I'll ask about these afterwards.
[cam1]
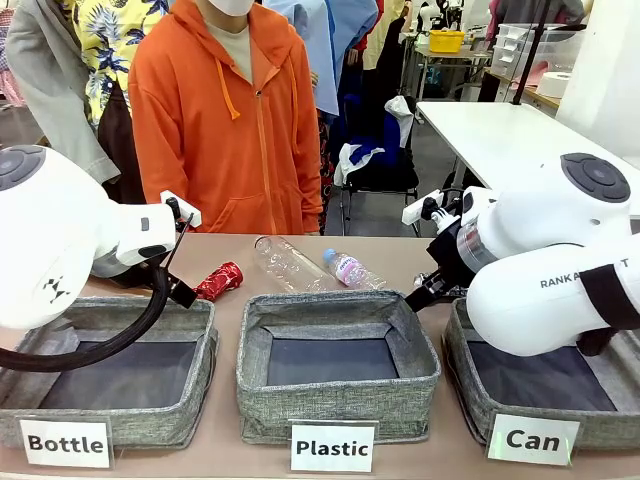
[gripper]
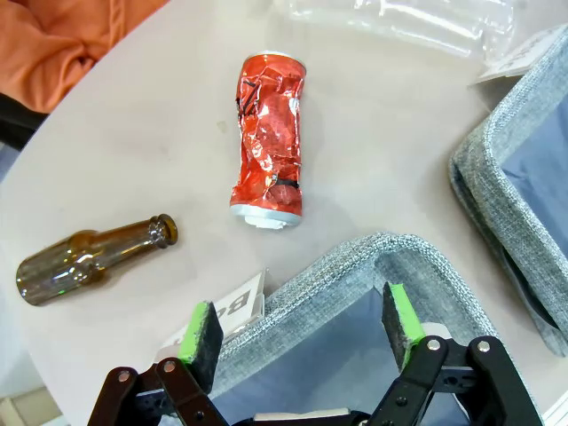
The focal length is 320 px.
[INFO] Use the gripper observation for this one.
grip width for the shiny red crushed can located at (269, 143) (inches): 1.6
